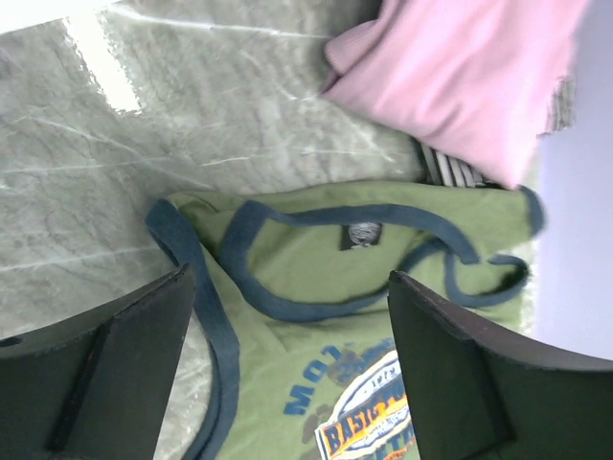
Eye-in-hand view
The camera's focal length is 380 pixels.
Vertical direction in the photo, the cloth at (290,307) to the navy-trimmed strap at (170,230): up.
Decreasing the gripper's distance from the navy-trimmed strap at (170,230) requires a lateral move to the left.
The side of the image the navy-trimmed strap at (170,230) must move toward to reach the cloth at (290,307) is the right.
